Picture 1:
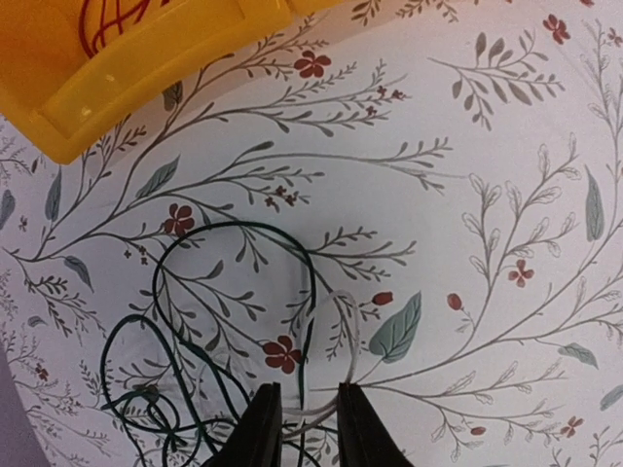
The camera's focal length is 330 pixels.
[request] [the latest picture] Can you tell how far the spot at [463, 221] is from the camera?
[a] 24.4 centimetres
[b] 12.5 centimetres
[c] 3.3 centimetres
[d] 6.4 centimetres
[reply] [b] 12.5 centimetres
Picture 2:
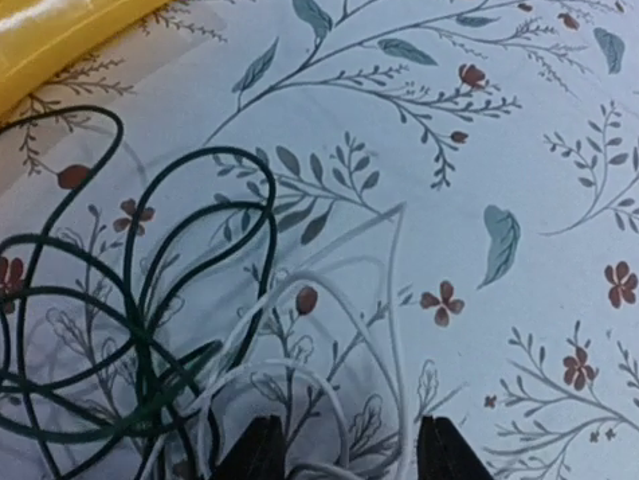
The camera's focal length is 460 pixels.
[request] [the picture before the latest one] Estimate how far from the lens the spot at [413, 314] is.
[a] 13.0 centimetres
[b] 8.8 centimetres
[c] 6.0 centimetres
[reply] [a] 13.0 centimetres
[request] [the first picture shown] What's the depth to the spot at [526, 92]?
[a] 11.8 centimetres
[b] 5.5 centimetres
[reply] [a] 11.8 centimetres
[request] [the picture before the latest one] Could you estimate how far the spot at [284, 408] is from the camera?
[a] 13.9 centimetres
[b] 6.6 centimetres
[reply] [a] 13.9 centimetres
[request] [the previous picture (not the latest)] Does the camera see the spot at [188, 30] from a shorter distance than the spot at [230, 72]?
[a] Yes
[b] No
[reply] [a] Yes
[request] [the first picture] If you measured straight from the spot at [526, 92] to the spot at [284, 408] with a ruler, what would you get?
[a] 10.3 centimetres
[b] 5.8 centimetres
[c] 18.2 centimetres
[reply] [c] 18.2 centimetres
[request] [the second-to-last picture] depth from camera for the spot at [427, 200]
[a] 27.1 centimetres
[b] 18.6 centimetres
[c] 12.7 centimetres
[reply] [c] 12.7 centimetres
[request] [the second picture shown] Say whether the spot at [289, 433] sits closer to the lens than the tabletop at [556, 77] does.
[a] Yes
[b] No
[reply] [a] Yes
